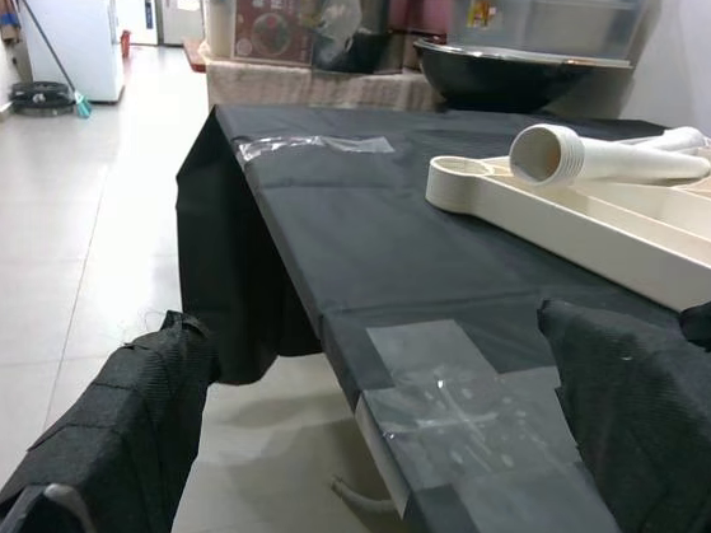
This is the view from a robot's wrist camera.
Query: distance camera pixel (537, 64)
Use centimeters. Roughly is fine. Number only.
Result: 97
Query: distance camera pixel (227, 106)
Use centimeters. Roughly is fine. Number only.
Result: 74
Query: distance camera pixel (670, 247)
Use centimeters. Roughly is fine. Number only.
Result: 39
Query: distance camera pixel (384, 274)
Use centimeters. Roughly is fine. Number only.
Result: 35
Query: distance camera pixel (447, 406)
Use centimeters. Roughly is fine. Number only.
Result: 24
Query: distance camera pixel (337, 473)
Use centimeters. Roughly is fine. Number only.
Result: 101
